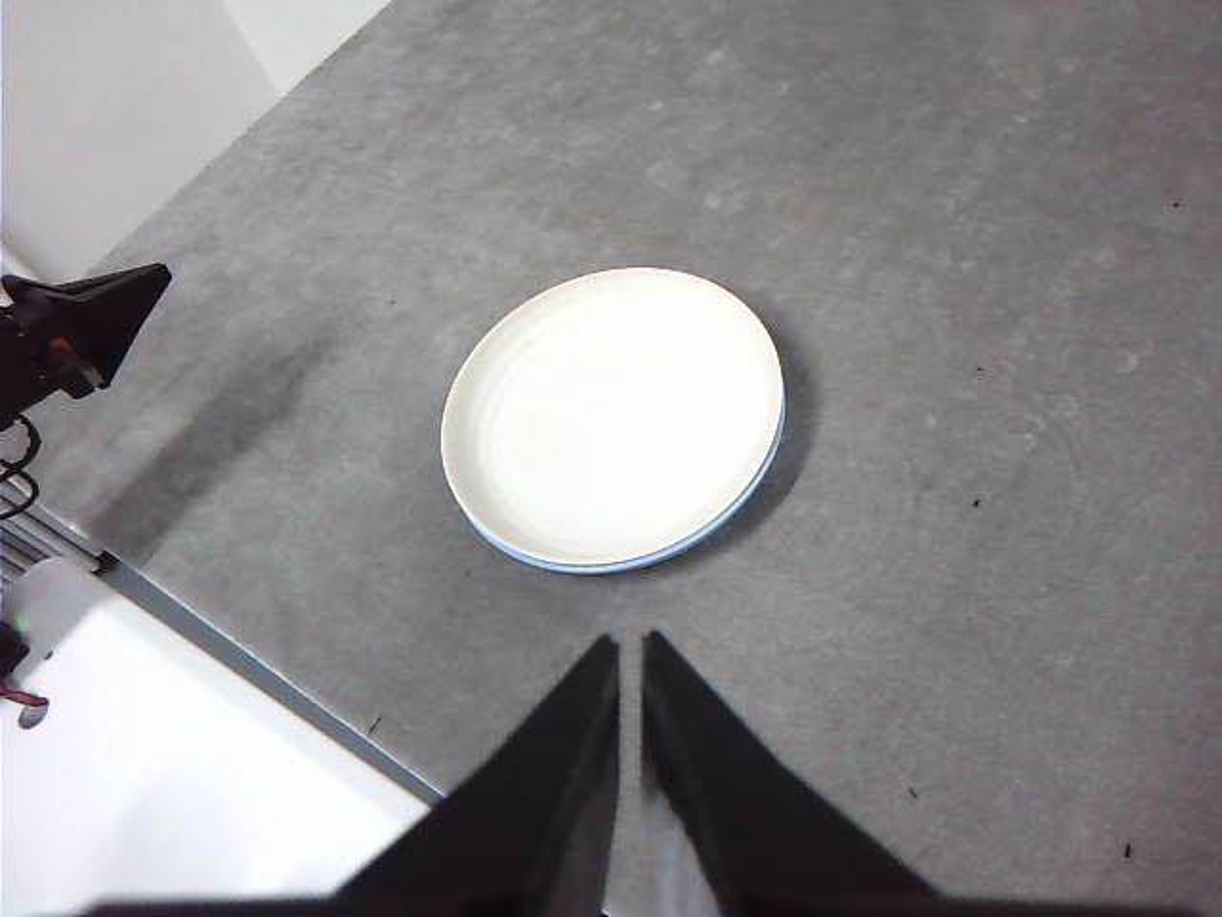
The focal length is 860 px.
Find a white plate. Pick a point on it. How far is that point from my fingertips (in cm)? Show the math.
Where the fingertips would meet: at (633, 662), depth ≈ 12.3 cm
White plate: at (613, 421), depth ≈ 51.4 cm
Ahead = object depth - fingertip depth = 51.4 - 12.3 = 39.1 cm
Right of the fingertips ≈ -0.8 cm
Down from the fingertips ≈ -5.1 cm
Total distance = sqrt(ahead^2 + right^2 + down^2) = sqrt(39.1^2 + (-0.8)^2 + (-5.1)^2) = 39.4 cm
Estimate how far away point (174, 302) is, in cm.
71.9
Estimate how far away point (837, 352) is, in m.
0.51
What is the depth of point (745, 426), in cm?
48.4
